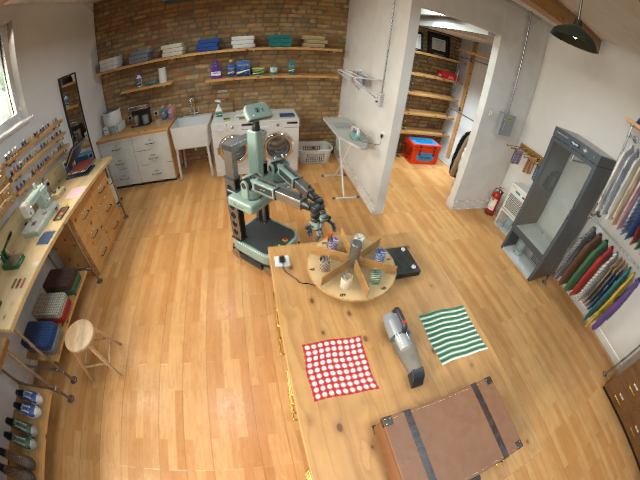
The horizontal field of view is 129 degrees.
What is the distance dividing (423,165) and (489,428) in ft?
15.54

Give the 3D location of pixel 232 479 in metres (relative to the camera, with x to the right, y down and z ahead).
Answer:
(-0.563, 1.542, 1.313)

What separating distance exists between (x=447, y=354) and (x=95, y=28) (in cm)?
545.8

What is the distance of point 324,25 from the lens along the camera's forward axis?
3.36 meters

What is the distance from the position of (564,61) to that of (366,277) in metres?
3.74

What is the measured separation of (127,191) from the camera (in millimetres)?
3666

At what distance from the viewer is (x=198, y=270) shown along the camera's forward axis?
104.34 inches

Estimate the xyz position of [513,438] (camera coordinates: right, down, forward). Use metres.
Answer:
(0.762, 0.782, 0.741)

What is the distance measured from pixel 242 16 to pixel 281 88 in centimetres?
130.1

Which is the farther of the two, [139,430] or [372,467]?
[139,430]

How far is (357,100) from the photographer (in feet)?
11.67

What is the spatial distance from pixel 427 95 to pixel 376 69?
1.80 metres

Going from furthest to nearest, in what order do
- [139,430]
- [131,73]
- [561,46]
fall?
[131,73] > [561,46] > [139,430]

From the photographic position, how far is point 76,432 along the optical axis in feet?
4.08

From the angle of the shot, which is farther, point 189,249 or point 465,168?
point 465,168

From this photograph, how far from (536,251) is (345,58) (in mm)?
3755

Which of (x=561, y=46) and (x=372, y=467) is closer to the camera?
(x=372, y=467)

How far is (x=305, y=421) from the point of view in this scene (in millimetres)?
966

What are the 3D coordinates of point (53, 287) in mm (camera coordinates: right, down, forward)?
(-2487, 443, 1801)

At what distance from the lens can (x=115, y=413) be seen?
4.834 feet

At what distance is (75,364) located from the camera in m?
1.67

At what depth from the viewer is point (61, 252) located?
210.8 centimetres

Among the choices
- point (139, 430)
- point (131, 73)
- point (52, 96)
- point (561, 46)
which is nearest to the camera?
point (139, 430)
